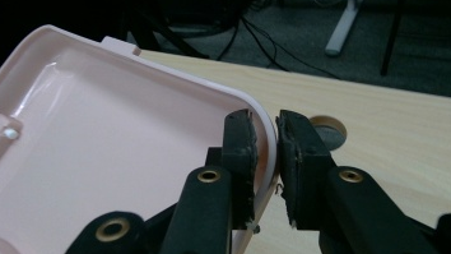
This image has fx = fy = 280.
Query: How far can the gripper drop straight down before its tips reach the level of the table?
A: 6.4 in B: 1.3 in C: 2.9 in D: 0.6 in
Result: A
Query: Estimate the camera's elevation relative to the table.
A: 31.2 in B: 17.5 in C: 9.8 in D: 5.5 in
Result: C
